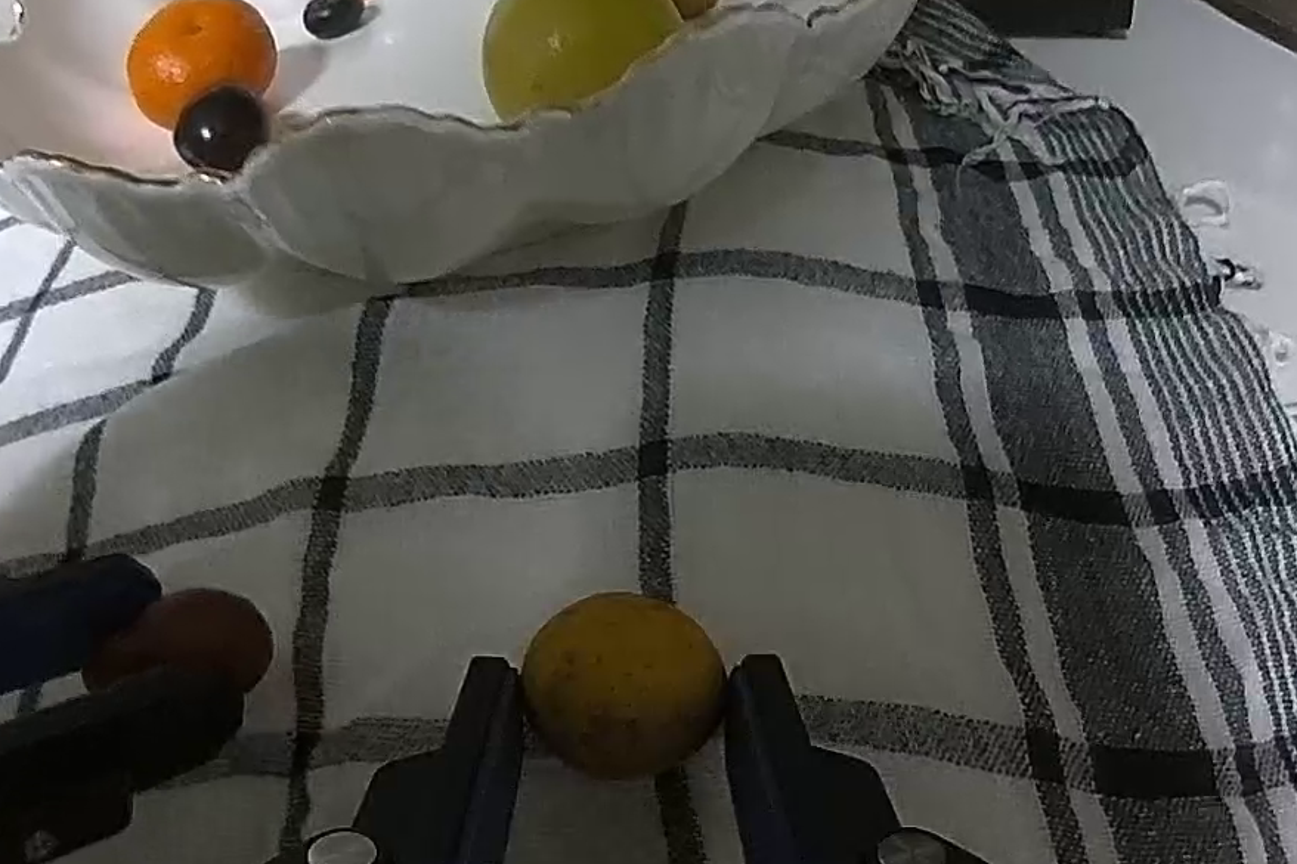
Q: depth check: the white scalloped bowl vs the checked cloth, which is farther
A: checked cloth
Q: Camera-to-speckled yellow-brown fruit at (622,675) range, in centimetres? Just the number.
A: 11.3
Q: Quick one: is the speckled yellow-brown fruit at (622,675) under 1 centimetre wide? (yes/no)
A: no
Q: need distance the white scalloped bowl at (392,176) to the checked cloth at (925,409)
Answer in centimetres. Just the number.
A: 10.5
